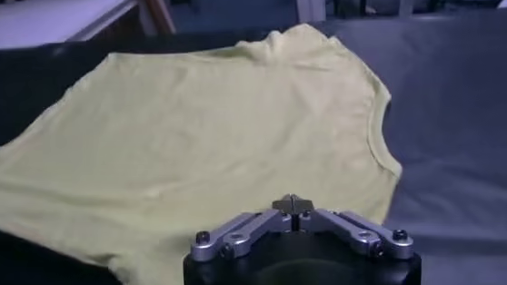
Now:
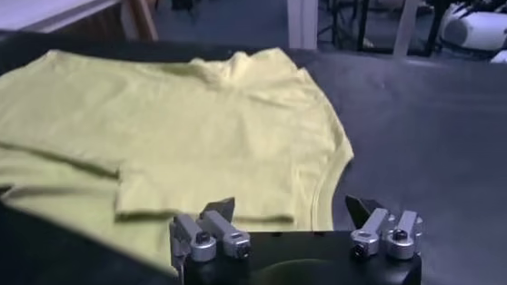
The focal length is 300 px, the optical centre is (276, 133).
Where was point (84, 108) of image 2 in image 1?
[159, 94]
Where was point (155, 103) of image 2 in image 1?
[217, 82]
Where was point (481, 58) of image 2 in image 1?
[486, 7]
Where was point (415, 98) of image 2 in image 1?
[433, 48]
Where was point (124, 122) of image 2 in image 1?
[197, 100]
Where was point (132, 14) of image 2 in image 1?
[149, 13]
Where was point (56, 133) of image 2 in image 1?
[147, 115]
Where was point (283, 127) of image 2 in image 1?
[329, 85]
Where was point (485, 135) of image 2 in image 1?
[496, 69]
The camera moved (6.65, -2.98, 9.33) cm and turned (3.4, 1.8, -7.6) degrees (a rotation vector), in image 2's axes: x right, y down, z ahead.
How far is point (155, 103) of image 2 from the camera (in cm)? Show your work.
Match in image 1: (217, 82)
Lens distortion: small
Corrected for the turn = (217, 82) rotated by (-3.4, -1.8, 7.6) degrees = (214, 92)
Disparity in x = 214 − 155 = 59 px
Pixels from centre = 214 − 276 = -62 px
Depth = (focal length × move right − pixels from centre × move ahead) ÷ disparity = (300 × 6.65 − (-62) × 9.33) ÷ 59 = (1995 − (-578.46)) ÷ 59 = 2573.46 ÷ 59 = 43.6 cm
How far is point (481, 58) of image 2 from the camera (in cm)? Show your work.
Match in image 1: (486, 7)
Lens distortion: small
Corrected for the turn = (486, 7) rotated by (-3.4, -1.8, 7.6) degrees = (481, 57)
Disparity in y = 57 − 58 = -1 px, too small to triangulate
Estimated depth ≈ 231.0 cm
